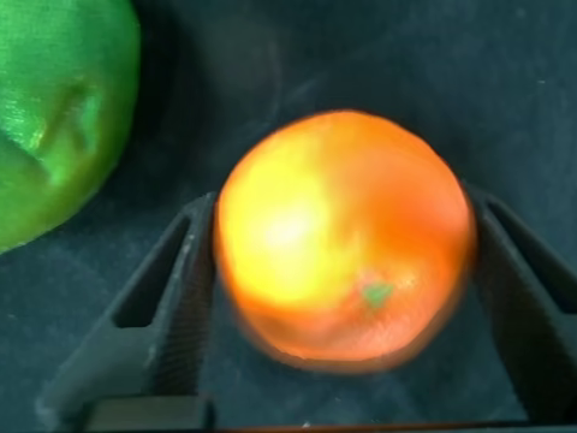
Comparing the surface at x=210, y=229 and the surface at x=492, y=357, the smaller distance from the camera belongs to the surface at x=210, y=229.
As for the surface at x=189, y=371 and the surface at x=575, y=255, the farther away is the surface at x=575, y=255.
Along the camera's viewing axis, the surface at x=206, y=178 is 14.0 centimetres out.
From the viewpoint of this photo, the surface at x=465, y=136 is 15.8 centimetres away.
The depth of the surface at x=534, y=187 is 16.9 centimetres.
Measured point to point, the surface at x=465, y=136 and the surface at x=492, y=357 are 10.7 centimetres apart.
